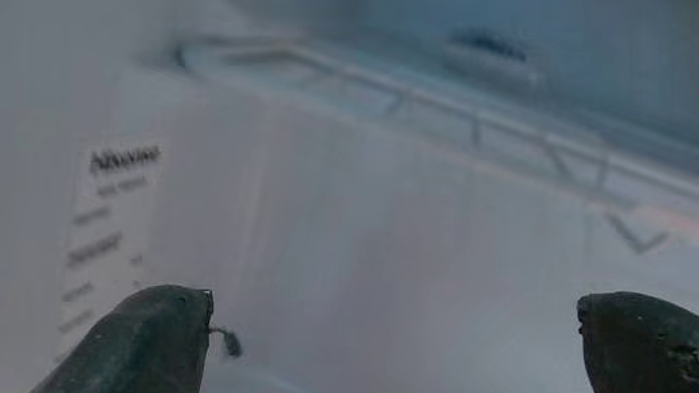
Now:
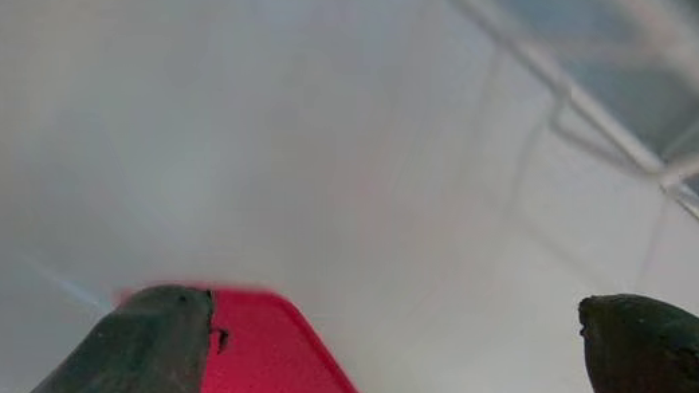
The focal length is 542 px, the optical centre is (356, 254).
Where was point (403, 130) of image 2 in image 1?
[496, 233]
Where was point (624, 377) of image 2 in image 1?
on the gripper
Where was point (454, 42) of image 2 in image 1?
[515, 161]
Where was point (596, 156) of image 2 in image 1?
[664, 206]
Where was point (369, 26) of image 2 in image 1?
[450, 172]
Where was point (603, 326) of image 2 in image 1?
on the gripper
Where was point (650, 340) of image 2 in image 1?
on the gripper
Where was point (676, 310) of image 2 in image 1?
on the gripper
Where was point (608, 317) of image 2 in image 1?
on the gripper
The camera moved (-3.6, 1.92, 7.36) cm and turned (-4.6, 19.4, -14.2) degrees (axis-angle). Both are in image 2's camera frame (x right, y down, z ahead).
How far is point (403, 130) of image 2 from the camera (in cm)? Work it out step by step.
Match in image 1: (496, 233)
Lens distortion: small
Corrected for the turn = (496, 233) rotated by (4.6, -19.4, 14.2) degrees = (318, 202)
Parallax in x = 318 - 403 = -85 px
Pixels from centre = 318 - 356 = -38 px
Depth = (focal length · move right - pixels from centre · move ahead) / parallax = (542 · (-3.6) - (-38) · 7.36) / (-85) = (-1951.2 - (-279.68)) / (-85) = -1671.52 / (-85) = 19.7 cm
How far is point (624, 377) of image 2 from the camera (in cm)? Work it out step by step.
Match in image 1: it moves with the camera, so can't triangulate
Depth ≈ 8.5 cm
